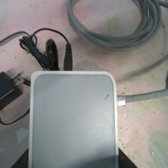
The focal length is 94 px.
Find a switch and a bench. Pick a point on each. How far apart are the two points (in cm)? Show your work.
Switch: pixel (73, 116), depth ≈ 7.5 cm
Bench: pixel (145, 130), depth ≈ 15.1 cm
Difference across the image ≈ 12.4 cm
Depth difference = 15.1 − 7.5 = 7.6 cm
Straight-line distance = √(difference across the image² + depth difference²) = √(12.4² + 7.6²) = 14.5 cm
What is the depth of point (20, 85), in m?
0.159
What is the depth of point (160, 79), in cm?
17.6
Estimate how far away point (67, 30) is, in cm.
19.4
